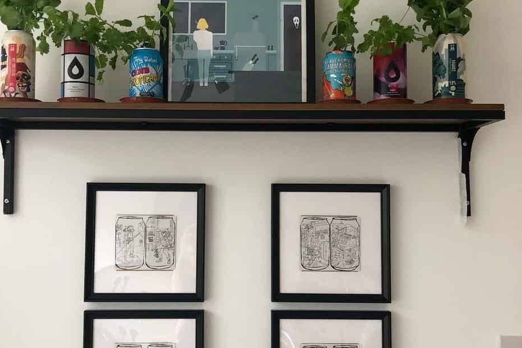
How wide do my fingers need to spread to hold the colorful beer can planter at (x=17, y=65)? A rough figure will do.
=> 7 cm
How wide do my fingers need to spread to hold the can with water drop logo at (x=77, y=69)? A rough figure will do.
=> 7 cm
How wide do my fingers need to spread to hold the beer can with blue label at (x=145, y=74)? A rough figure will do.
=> 7 cm
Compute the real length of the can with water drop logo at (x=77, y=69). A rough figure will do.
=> 11 cm
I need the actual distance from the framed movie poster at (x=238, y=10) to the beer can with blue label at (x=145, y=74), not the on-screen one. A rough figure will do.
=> 26 cm
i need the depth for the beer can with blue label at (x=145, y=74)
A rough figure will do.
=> 172 cm
